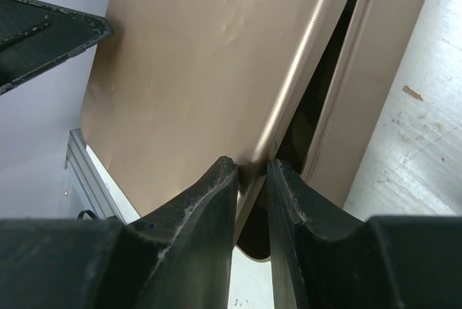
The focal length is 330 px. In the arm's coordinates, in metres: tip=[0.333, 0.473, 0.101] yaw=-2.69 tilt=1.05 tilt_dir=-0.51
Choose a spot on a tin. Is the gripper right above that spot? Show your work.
Tin: pixel (383, 71)
Spot straight below the gripper: (250, 165)
Error right in the image ≈ 0.031 m
Error up in the image ≈ 0.044 m
Image right, in the arm's axes = (cos(yaw), sin(yaw)) = (cos(-2.69), sin(-2.69)) = (-0.900, -0.436)
Image up, in the arm's axes = (-sin(yaw), cos(yaw)) = (0.436, -0.900)
Move = error right × image right + error up × image up = 0.031 × (-0.900, -0.436) + 0.044 × (0.436, -0.900) = (-0.009, -0.053) m
Target = tip + move = (0.333, 0.473) + (-0.009, -0.053) = (0.324, 0.420) m
Length of the move = √((-0.009)² + (-0.053)²) = 0.054 m
Lined up (within 0.02 m)? 0.054 ≥ 0.02, so no
